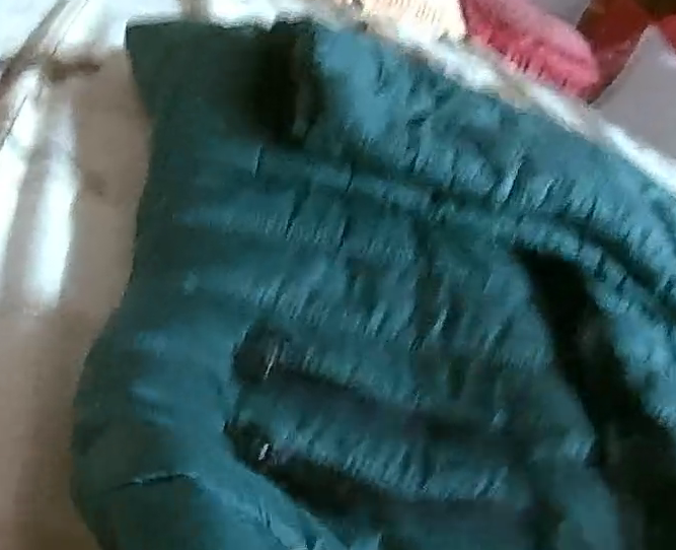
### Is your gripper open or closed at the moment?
I can't tell, because my gripper isn't clearly visible in this view.

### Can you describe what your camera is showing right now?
A dark teal-green quilted puffer garment lies spread across a pale surface, with some blurry red and light-coloured items behind it at the top right.

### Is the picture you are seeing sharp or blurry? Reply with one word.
Blurry

### how far away is the dark green quilted puffer jacket at (453, 365) from the camera in this shot
I need it in millimeters. A rough figure will do. Return JSON.
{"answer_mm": 245}

